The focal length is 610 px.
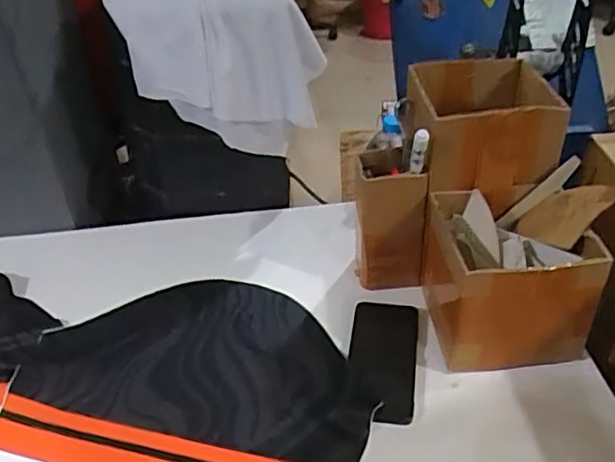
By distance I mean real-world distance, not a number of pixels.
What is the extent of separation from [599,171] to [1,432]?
0.723 metres

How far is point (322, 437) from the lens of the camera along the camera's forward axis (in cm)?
63.7

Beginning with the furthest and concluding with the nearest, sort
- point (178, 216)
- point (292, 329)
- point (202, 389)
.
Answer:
point (178, 216) → point (292, 329) → point (202, 389)

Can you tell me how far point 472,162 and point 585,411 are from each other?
0.947 ft

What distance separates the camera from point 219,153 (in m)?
0.886

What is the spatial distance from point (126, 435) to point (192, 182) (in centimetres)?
40.4

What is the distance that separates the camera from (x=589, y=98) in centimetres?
107.5

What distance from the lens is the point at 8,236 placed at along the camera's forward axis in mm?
907

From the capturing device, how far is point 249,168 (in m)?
0.894

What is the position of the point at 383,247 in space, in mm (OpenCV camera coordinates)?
(98, 21, 785)

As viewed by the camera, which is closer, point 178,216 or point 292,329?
point 292,329

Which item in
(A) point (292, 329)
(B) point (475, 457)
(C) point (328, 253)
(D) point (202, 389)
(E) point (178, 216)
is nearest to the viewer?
(B) point (475, 457)

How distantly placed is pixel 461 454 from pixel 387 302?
22.7 cm

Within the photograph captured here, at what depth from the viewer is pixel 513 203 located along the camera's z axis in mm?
715

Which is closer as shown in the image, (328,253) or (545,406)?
(545,406)

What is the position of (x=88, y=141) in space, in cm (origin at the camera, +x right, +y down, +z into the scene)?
(-34.3, -14.0, 95.3)

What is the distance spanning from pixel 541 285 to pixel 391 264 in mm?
222

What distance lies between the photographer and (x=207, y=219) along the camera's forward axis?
3.056 feet

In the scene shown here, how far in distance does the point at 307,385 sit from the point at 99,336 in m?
0.275

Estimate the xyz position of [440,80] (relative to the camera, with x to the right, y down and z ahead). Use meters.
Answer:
(0.175, -0.196, 0.799)

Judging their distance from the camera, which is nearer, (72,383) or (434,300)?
(72,383)

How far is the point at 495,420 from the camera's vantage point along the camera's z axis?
2.116 ft

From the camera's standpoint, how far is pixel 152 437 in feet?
2.111
